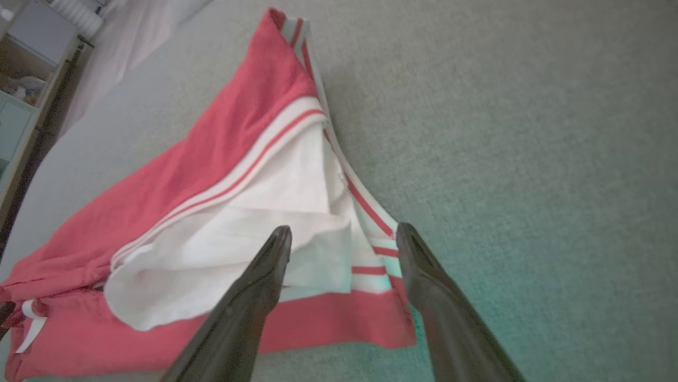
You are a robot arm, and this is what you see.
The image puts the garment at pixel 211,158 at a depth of 16.0 cm.
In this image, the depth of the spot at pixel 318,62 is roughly 17.4 cm.
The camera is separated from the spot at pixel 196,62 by 24.9 cm.
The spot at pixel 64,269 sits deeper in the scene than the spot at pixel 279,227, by 10.0 cm.
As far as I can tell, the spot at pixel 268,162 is 13.9 cm from the camera.
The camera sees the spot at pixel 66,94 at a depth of 207.2 cm.
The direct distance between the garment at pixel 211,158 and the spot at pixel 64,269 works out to 17.1 cm.
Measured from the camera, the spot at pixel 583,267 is 9.7 cm away.
